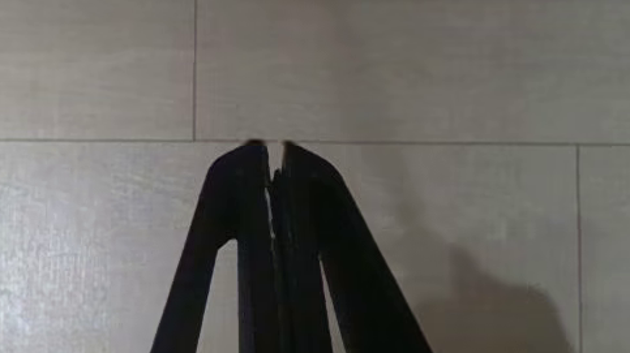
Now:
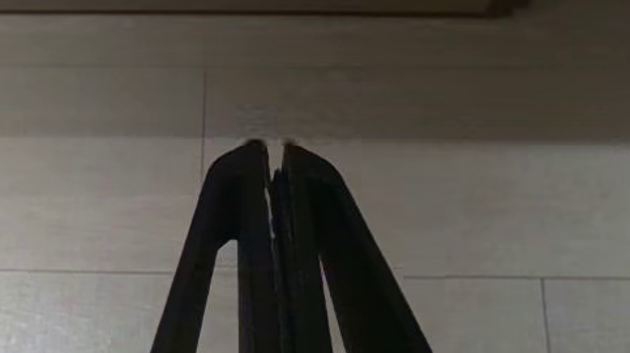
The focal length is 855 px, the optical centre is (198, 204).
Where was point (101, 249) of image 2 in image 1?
[81, 114]
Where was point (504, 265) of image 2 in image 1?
[536, 129]
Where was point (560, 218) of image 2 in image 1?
[604, 74]
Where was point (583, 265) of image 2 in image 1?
[625, 129]
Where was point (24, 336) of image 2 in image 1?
out of view
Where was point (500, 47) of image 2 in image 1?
out of view
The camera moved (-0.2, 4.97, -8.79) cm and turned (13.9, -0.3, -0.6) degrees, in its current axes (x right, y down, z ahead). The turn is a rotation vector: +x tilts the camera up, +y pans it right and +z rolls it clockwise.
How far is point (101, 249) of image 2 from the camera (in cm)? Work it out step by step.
Same point in image 1: (81, 114)
Lens distortion: small
Without the rotation = (81, 114) rotated by (-13.9, 0.3, 0.6) degrees = (85, 321)
Parallax in y = 321 - 249 = 72 px
Pixels from centre = 321 - 204 = 117 px
Depth = (focal length * move down - pixels from centre * move ahead) / parallax = (855 * 4.97 - 117 * (-8.79)) / 72 = (4249.35 - (-1028.43)) / 72 = 5277.78 / 72 = 73.3 cm
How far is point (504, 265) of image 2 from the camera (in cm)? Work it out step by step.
Same point in image 1: (536, 129)
Lens distortion: small
Without the rotation = (536, 129) rotated by (-13.9, 0.3, 0.6) degrees = (544, 341)
Parallax in y = 341 - 265 = 76 px
Pixels from centre = 341 - 204 = 137 px
Depth = (focal length * move down - pixels from centre * move ahead) / parallax = (855 * 4.97 - 137 * (-8.79)) / 76 = (4249.35 - (-1204.23)) / 76 = 5453.58 / 76 = 71.8 cm
